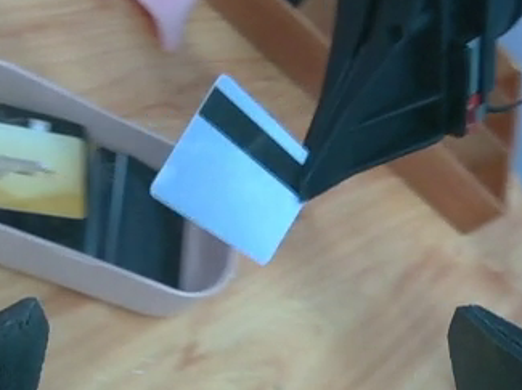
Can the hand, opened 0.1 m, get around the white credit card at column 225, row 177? yes
